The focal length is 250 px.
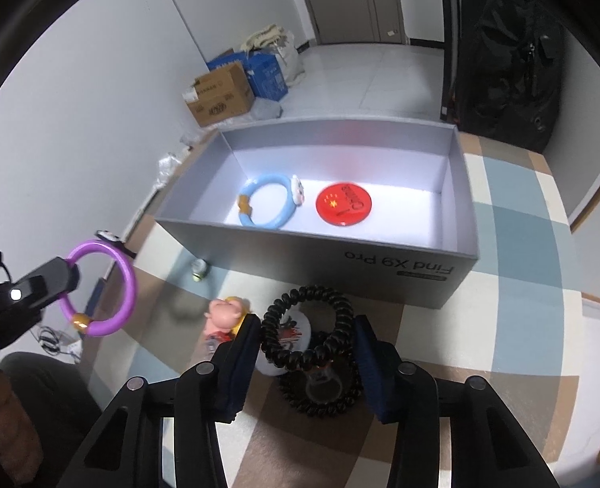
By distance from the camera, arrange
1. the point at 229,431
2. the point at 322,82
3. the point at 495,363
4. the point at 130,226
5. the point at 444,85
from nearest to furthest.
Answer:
the point at 495,363 → the point at 229,431 → the point at 444,85 → the point at 130,226 → the point at 322,82

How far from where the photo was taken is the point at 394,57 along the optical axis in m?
1.325

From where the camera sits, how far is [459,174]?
111mm

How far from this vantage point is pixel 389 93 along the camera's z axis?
3.382 feet

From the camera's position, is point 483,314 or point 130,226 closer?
point 483,314

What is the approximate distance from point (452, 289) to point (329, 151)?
0.129 m

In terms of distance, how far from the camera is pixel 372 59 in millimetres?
1352

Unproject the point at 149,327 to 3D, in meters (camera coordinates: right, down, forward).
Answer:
(-0.130, 0.070, 0.173)

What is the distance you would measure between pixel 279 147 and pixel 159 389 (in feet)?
0.589

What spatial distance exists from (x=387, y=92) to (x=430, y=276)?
4.240 feet

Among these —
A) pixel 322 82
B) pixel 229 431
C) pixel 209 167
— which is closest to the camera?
pixel 229 431

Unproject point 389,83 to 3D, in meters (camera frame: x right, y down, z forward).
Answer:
(0.486, -0.897, 1.086)

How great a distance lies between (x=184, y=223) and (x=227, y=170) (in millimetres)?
88

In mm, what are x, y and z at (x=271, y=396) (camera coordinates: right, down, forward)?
(-18, 90, 125)

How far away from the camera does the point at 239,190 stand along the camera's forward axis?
0.221m

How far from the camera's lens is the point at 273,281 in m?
0.167

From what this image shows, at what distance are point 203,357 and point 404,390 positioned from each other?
136 mm

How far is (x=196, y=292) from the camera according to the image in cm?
17.9

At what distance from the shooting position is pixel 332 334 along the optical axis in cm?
10.4

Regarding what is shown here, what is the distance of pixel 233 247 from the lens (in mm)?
139

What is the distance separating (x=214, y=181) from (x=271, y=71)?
1227 millimetres

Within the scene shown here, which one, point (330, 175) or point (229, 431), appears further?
point (330, 175)

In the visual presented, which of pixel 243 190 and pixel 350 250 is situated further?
pixel 243 190
